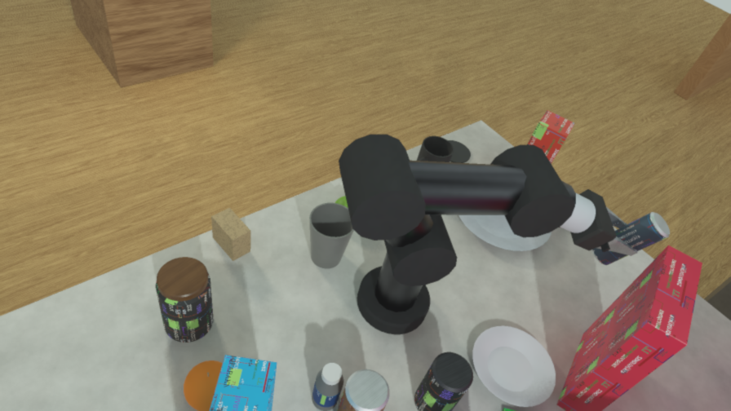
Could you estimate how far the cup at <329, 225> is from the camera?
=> 1036 mm
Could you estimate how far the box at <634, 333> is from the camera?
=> 738 mm
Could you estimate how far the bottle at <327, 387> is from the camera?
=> 788 mm
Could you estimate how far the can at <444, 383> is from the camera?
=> 777 mm
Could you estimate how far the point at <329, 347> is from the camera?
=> 917 mm
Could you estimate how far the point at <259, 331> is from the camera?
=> 915 mm
